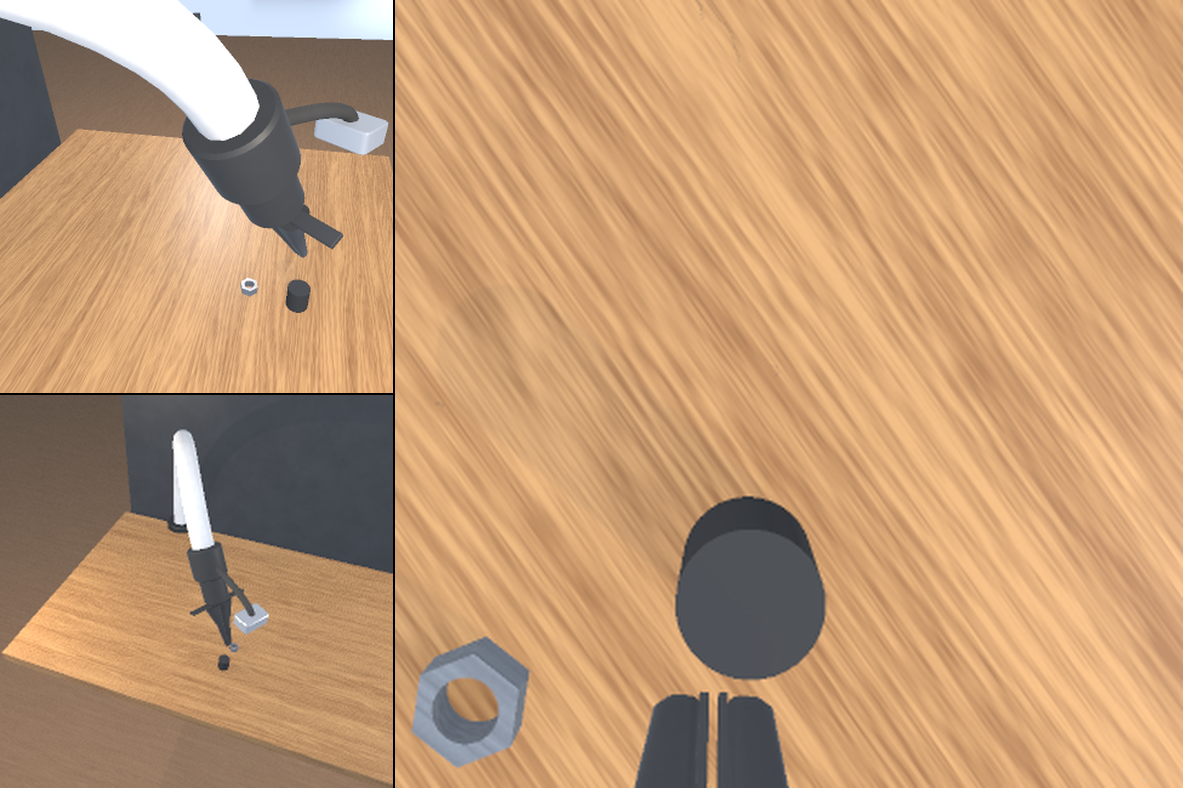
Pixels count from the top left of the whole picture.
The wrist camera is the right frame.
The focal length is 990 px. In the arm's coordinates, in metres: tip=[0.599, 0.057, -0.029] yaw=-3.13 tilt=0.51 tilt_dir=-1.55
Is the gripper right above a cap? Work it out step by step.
Cap: at (749, 591)
Going straight down, the gripper lands at: (717, 592)
Error right in the picture ≈ 0.006 m
Error up in the picture ≈ 0.000 m
Picture right, in the arm's axes = (cos(yaw), sin(yaw)) = (cos(-3.13), sin(-3.13)) = (-1.000, -0.012)
Picture up, in the arm's axes = (-sin(yaw), cos(yaw)) = (0.012, -1.000)
Move = error right · picture right + error up · picture up = 0.006 · (-1.000, -0.012) + 0.000 · (0.012, -1.000) = (-0.006, 0.000) m
Goal = tip + move = (0.599, 0.057) + (-0.006, 0.000) = (0.593, 0.057) m
Distance to move = √((-0.006)² + 0.000²) = 0.006 m
Lined up (within 0.02 m)? 0.006 < 0.02, so yes
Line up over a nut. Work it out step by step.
Nut: at (458, 728)
Going straight down, the gripper lands at: (717, 592)
Error right in the picture ≈ -0.050 m
Error up in the picture ≈ -0.035 m
Picture right, in the arm's axes = (cos(yaw), sin(yaw)) = (cos(-3.13), sin(-3.13)) = (-1.000, -0.012)
Picture up, in the arm's axes = (-sin(yaw), cos(yaw)) = (0.012, -1.000)
Move = error right · picture right + error up · picture up = -0.050 · (-1.000, -0.012) + (-0.035) · (0.012, -1.000) = (0.050, 0.036) m
Goal = tip + move = (0.599, 0.057) + (0.050, 0.036) = (0.649, 0.093) m
Distance to move = √(0.050² + 0.036²) = 0.062 m
Lined up before the move (within 0.02 m)? 0.062 ≥ 0.02, so no
